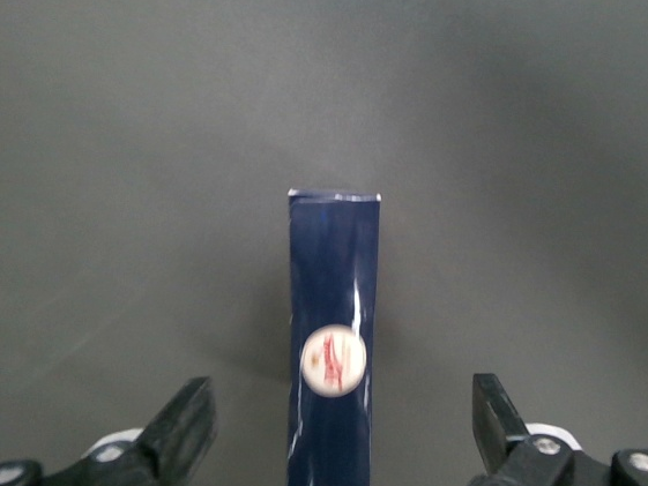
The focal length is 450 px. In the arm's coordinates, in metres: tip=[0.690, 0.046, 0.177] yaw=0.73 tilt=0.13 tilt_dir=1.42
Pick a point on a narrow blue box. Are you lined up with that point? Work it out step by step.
Narrow blue box: pixel (334, 296)
Going straight down, the gripper lands at: (336, 333)
Error right in the image ≈ 0.000 m
Error up in the image ≈ 0.019 m
Image right, in the arm's axes = (cos(yaw), sin(yaw)) = (cos(0.73), sin(0.73)) = (0.745, 0.667)
Image up, in the arm's axes = (-sin(yaw), cos(yaw)) = (-0.667, 0.745)
Move = error right × image right + error up × image up = 0.000 × (0.745, 0.667) + 0.019 × (-0.667, 0.745) = (-0.013, 0.014) m
Target = tip + move = (0.690, 0.046) + (-0.013, 0.014) = (0.677, 0.060) m
Distance to move = √((-0.013)² + 0.014²) = 0.019 m
Lined up (within 0.02 m)? 0.019 < 0.02, so yes
